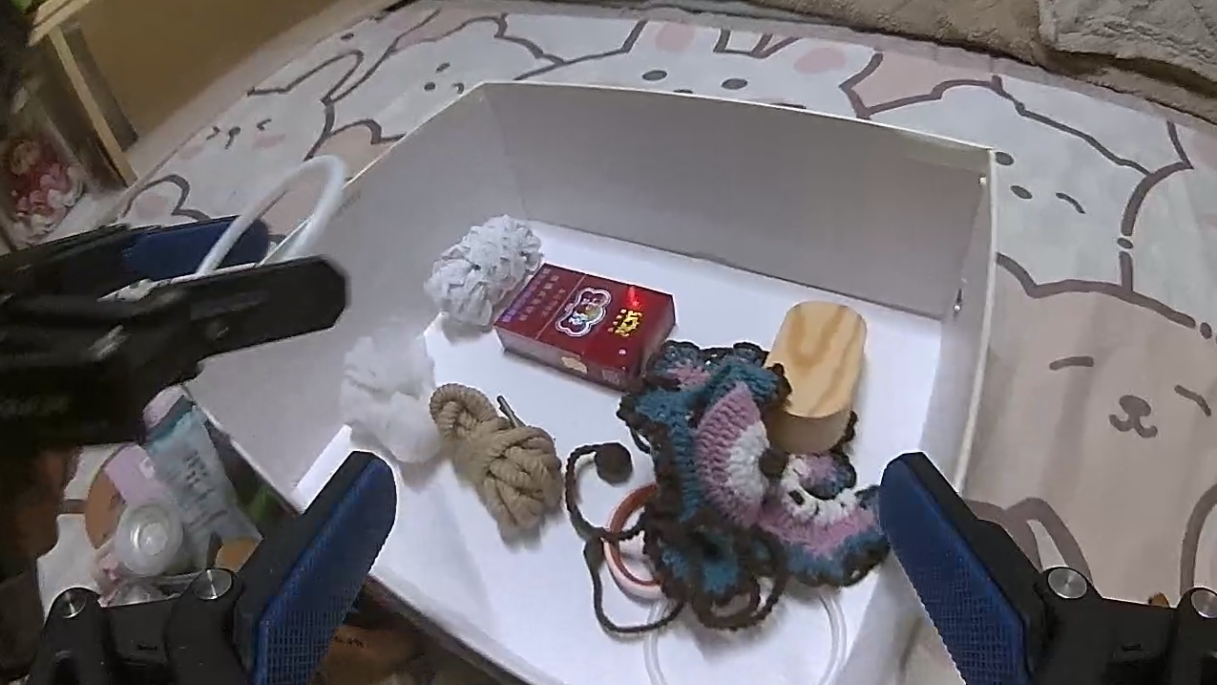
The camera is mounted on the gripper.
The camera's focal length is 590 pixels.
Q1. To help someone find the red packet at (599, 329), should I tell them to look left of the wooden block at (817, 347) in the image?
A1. yes

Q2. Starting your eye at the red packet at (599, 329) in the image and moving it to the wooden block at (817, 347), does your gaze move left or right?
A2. right

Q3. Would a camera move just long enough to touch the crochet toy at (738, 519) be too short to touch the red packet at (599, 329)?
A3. yes

